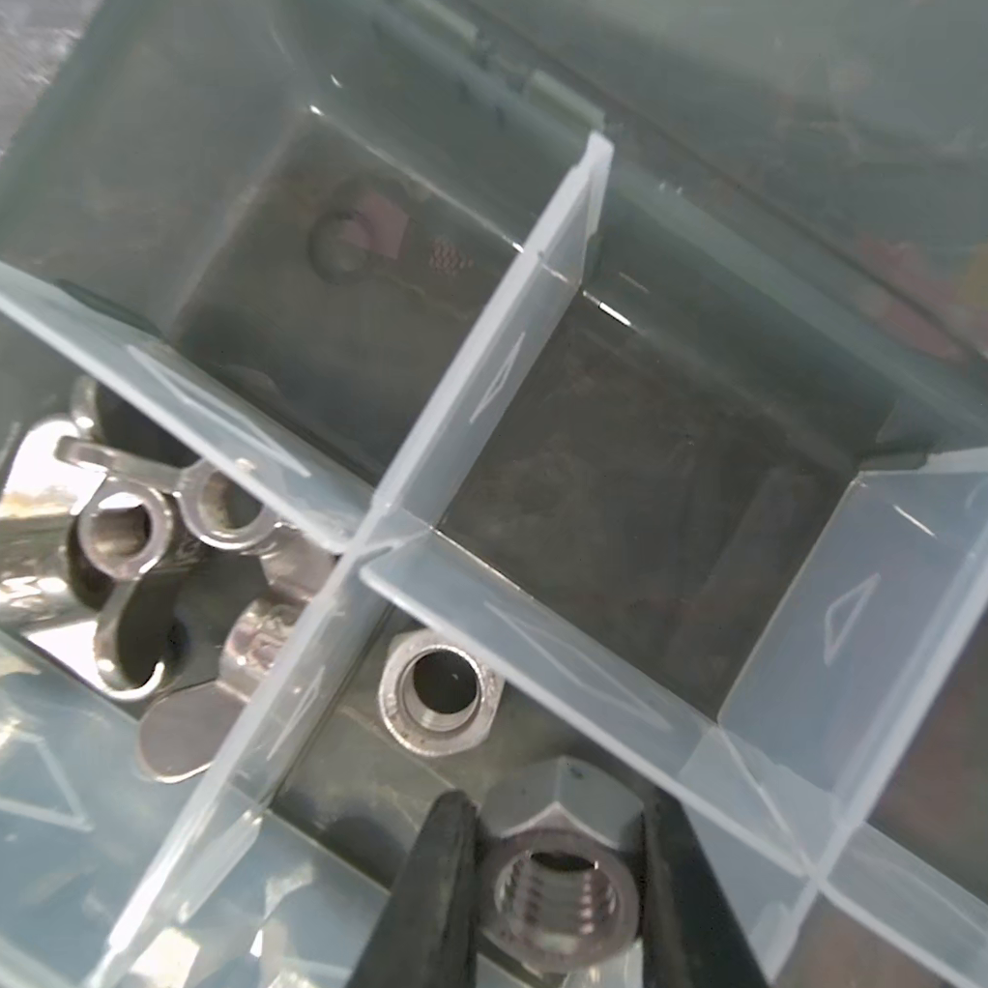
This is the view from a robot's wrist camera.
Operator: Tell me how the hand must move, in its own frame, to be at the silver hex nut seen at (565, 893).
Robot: 0.2 centimetres to the right, 0.1 centimetres down, 0.7 centimetres back
